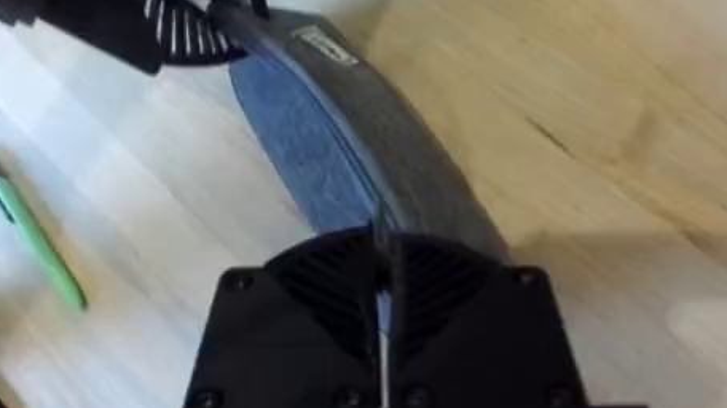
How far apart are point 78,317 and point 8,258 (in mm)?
75

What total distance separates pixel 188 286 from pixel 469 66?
0.759 ft

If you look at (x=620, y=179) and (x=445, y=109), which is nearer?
(x=620, y=179)

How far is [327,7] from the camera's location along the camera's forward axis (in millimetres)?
382

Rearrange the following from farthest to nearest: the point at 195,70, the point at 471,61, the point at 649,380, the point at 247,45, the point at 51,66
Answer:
the point at 51,66
the point at 195,70
the point at 471,61
the point at 649,380
the point at 247,45

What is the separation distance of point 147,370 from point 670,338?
1.061 ft

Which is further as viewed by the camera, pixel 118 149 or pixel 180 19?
pixel 118 149

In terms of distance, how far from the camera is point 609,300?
1.057ft

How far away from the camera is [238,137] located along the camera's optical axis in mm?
391

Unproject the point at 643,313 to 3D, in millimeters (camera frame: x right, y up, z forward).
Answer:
(154, -60, 317)

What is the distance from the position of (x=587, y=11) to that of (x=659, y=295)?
168 millimetres

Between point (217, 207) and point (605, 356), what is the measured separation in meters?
0.255

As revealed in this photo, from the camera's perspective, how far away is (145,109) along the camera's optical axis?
41.2 cm

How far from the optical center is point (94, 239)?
414 millimetres

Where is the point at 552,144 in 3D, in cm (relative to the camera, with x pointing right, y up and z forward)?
(11.0, 3.5, 33.7)

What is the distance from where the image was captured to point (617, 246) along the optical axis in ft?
1.061

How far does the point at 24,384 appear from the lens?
421 millimetres

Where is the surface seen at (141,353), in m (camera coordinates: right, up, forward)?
(-0.150, -0.100, 0.397)

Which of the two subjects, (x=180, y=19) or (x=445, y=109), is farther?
(x=445, y=109)

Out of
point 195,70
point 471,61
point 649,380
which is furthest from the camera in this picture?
point 195,70

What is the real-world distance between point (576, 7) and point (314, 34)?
0.155 metres

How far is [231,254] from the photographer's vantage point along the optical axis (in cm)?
38.6

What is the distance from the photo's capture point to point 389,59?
367 millimetres
